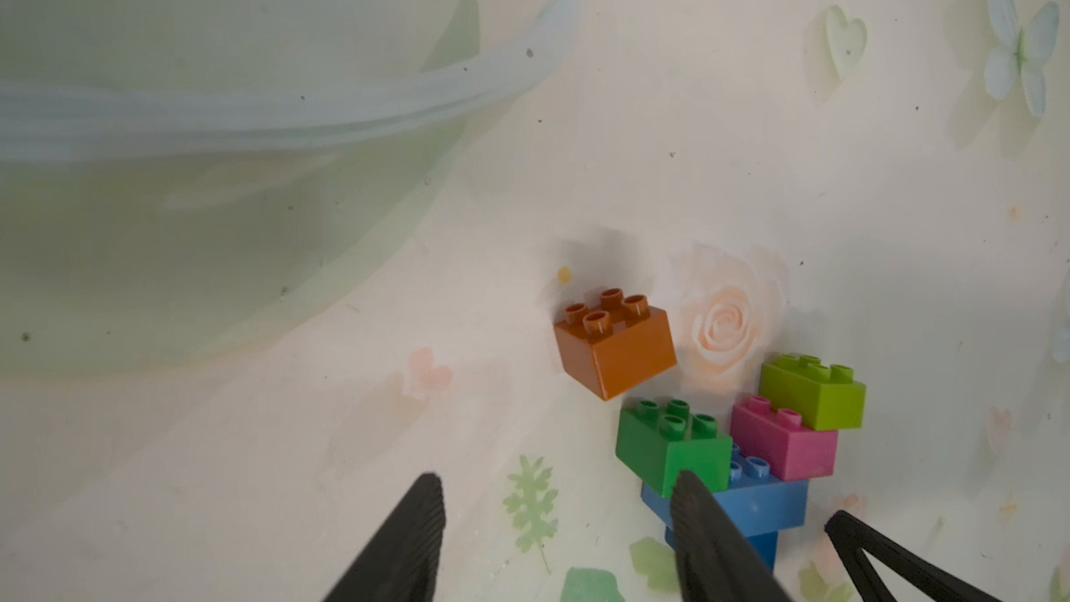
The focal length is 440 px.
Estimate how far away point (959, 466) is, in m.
0.311
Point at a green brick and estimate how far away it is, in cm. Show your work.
Position in the image: (669, 441)
Edge pixels: (615, 448), (731, 448)
Span in the image = 731 - 615 = 116 px
True span ~ 4.7 cm
Depth = focal length * true span / span in the image = 440 * 4.7 / 116 = 17.8 cm
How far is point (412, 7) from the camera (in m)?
0.150
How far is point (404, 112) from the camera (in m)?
0.151
